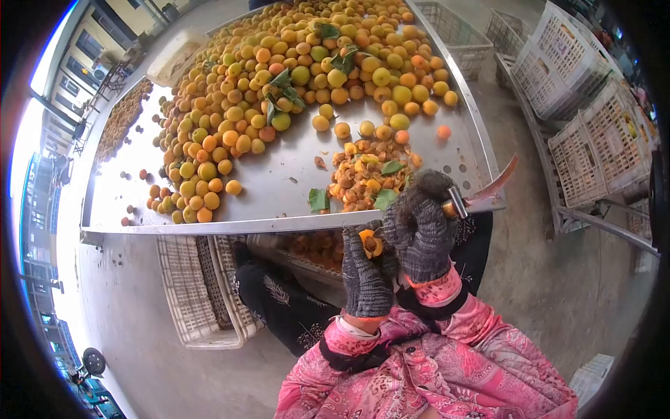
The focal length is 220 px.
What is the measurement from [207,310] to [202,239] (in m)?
0.337

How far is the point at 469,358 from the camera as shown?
182 mm

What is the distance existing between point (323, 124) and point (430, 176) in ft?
1.083

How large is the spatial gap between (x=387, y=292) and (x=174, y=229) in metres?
0.508

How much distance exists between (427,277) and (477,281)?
0.909 feet

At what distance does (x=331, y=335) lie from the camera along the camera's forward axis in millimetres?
259

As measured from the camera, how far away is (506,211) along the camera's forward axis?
28.25 inches

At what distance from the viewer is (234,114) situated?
451 mm

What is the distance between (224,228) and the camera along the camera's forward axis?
40.6 cm

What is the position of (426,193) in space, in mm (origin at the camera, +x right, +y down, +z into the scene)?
(86, -6, 200)

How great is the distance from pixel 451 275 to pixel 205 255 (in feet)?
3.315

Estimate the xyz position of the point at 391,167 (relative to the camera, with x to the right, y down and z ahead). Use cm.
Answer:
(10.0, -6.2, 40.4)

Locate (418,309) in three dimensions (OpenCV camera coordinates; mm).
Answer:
(119, 167, 279)

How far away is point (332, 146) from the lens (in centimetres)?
50.2

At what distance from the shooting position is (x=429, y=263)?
217mm

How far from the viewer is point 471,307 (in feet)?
0.774

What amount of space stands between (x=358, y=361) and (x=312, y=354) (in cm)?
7.4

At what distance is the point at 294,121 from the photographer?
519mm
